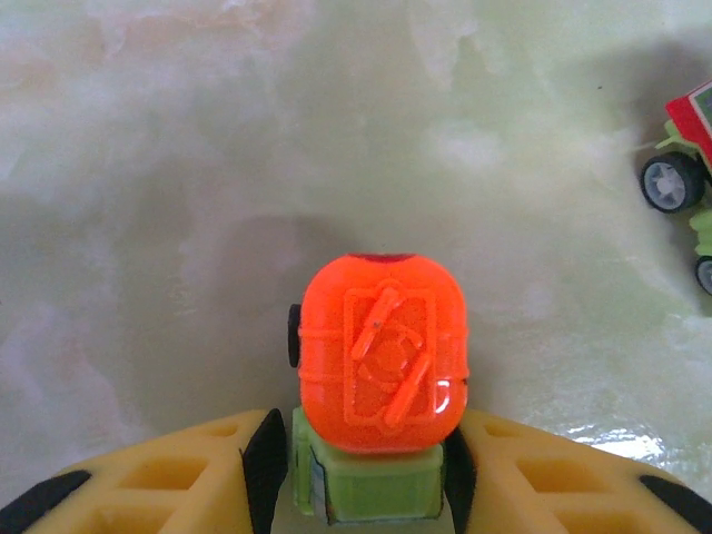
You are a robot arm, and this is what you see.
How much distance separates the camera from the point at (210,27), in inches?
It's roughly 4.0 in from the lens.
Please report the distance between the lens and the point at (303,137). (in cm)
The camera is 9.9 cm from the point at (303,137).
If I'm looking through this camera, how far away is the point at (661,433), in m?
About 0.095 m.
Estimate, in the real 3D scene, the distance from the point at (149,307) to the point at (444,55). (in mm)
About 88 mm apart.
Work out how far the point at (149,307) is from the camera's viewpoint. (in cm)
I'd estimate 9.6 cm.
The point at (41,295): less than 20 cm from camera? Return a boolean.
True
